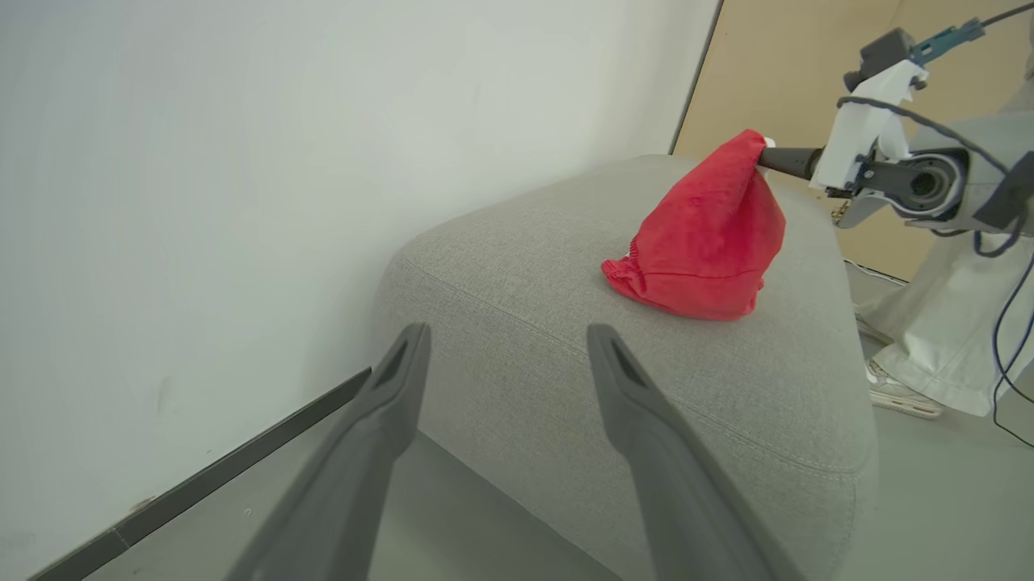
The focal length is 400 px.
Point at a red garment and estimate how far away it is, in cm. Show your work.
Position in the image: (708, 239)
Opposite edges: (667, 193), (763, 281)
Apparent size = √((763 - 667)² + (281 - 193)²) = 130 px
Actual size ≈ 11.6 cm
Depth = focal length · actual size / apparent size = 400 · 11.6 / 130 = 35.7 cm
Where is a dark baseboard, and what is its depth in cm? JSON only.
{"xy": [163, 509], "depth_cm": 44.4}
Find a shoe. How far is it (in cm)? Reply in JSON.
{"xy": [892, 396], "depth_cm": 84.5}
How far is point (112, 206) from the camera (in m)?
0.307
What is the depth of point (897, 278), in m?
1.399
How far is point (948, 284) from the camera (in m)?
0.714
